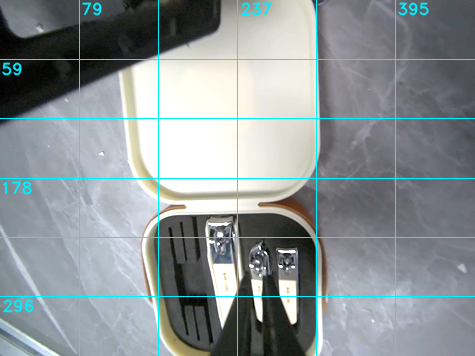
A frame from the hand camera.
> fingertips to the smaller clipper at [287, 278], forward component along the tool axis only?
15 mm
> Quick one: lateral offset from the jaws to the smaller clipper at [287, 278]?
22 mm to the right
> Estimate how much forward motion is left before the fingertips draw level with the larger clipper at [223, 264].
22 mm
